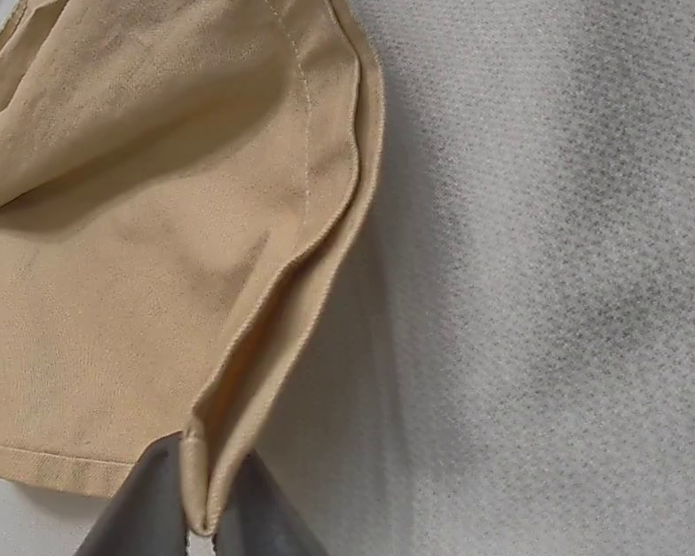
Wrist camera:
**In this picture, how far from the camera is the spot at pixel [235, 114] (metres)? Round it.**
0.13 metres, roughly.

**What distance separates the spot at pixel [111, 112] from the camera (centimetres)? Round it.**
13 centimetres.

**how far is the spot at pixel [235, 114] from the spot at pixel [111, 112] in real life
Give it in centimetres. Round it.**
It's about 5 centimetres.

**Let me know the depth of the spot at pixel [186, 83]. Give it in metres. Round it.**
Its depth is about 0.12 metres.

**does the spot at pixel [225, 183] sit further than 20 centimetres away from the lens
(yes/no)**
no

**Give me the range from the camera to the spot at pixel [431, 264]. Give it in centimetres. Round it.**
I'd say 10 centimetres.

